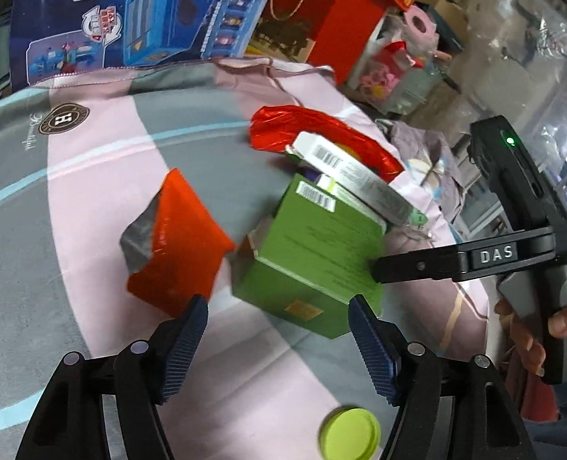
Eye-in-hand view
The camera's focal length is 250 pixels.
### How much larger is the depth of pixel (440, 61) than that of pixel (354, 219)? No need to be exact. Write numbers in words.
Four hundred seventy-three millimetres

### Measure how far pixel (106, 272) and pixel (165, 258) are from each other. No need to be exact. Write numbers in words.
Seventy-four millimetres

### More than 60 millimetres between the camera and pixel (165, 258)?
Yes

### Determine whether pixel (354, 59) is located at a distance greater than 1000 millimetres from the camera.
No

